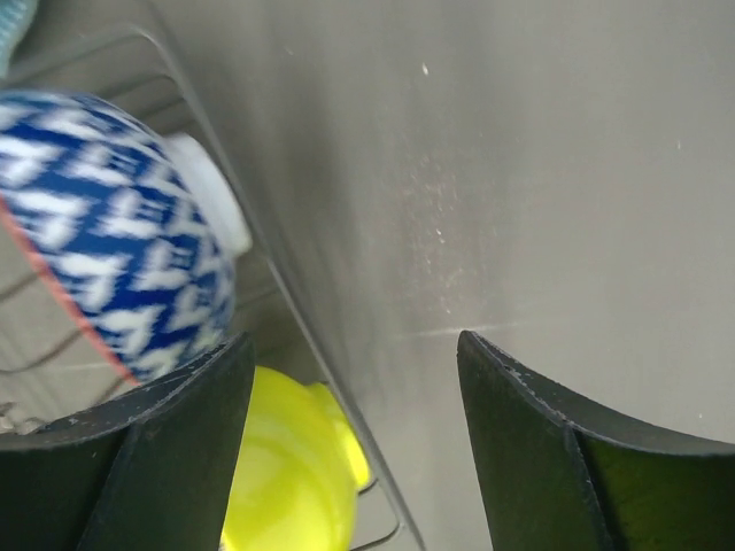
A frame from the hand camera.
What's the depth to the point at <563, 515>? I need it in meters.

It's roughly 0.071 m from the lens.

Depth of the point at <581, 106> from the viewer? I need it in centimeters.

Somewhere near 23.6 cm.

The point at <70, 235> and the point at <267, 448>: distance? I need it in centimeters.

9.6 cm or so.

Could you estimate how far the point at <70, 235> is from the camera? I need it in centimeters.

The camera is 11.0 cm from the point at <70, 235>.

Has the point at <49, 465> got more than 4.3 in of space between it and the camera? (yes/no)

No

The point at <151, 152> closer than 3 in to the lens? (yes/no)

No

